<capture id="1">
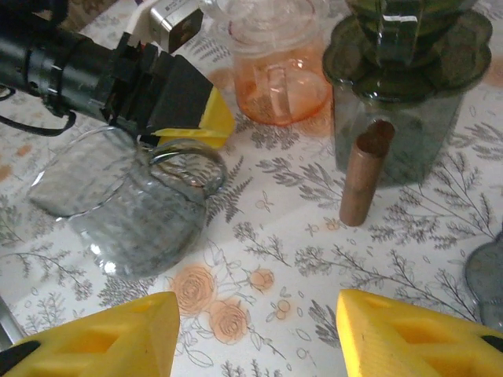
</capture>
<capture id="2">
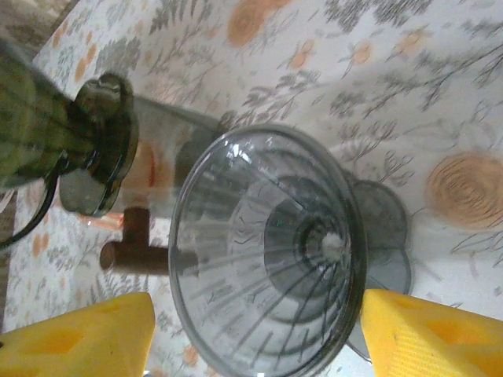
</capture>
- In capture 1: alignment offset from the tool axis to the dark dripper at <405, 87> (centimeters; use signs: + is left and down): (-8.3, -5.1)
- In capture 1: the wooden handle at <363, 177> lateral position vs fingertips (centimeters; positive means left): -6.2
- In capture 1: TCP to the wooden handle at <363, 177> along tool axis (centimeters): 9.0
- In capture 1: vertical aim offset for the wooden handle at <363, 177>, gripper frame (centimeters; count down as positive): -0.4
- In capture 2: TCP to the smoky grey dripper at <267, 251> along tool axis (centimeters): 6.9
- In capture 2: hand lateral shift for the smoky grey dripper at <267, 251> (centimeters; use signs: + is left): -0.7
